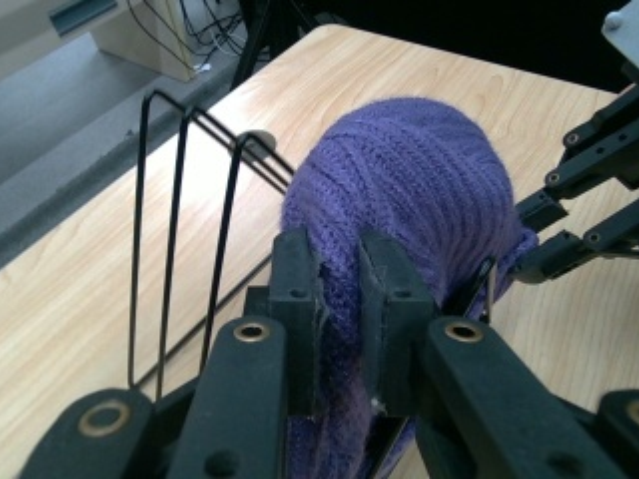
Is it the beanie near (404, 180) or the surface at (232, 258) that's closer to the camera? beanie near (404, 180)
Need the farther of the surface at (238, 98) and the surface at (570, 458) from the camera. surface at (238, 98)
Compute the depth of the surface at (34, 178) in camera coordinates. Measure in inches. Number only. 50.1
I'd like to know the distance between the surface at (570, 458) and the beanie near (404, 180). Measure in inches. Number only. 3.3
Depth estimate for the surface at (542, 120), please. Measure in inches. Number only. 17.0
Judging from the image, how far is the surface at (232, 258) from the surface at (56, 142)? Measure in inches. Number only. 53.0
What's the camera's distance to the surface at (56, 142)? Measure in inches. Number only. 54.1
